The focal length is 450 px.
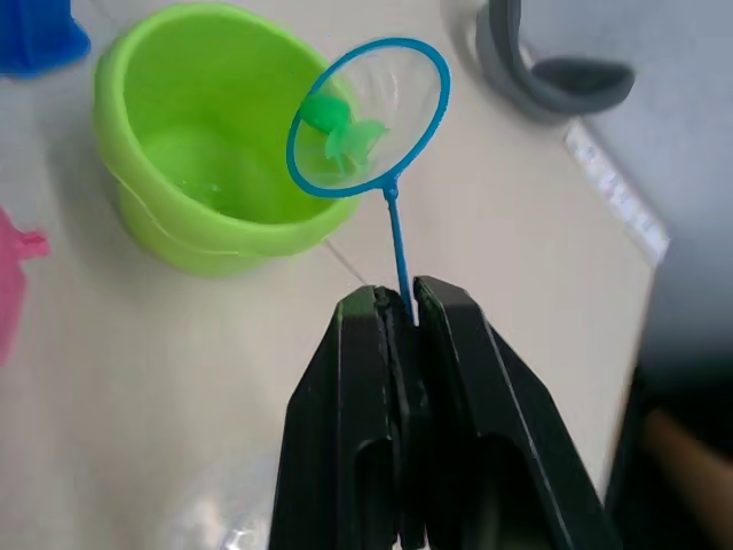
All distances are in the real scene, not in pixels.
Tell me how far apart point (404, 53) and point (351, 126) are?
0.123 feet

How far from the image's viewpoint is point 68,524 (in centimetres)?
19.5

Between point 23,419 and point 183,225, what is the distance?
0.386ft

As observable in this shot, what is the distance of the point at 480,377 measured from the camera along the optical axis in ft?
0.20

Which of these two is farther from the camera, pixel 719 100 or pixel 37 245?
pixel 719 100

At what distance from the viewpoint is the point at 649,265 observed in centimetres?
56.0

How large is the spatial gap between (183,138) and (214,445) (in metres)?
0.17

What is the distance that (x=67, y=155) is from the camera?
9.36 inches

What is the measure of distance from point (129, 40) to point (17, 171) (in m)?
0.10

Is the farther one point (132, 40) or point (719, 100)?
point (719, 100)

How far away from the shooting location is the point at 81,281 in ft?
0.73

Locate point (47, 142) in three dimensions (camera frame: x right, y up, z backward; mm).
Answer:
(-170, 68, -235)

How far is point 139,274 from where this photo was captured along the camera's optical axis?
0.785 feet

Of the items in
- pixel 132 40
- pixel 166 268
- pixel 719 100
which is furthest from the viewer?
pixel 719 100

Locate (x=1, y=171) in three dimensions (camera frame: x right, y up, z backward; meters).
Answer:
(-0.181, 0.049, -0.218)

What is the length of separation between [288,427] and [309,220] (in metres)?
0.15

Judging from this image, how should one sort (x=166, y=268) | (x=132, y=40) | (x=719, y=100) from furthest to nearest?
(x=719, y=100)
(x=166, y=268)
(x=132, y=40)

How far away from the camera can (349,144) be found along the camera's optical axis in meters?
0.18

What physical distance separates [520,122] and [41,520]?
0.52m

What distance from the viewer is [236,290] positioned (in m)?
0.27

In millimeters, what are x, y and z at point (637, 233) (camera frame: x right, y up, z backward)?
(347, 48, -567)

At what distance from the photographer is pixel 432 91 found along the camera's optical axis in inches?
6.81
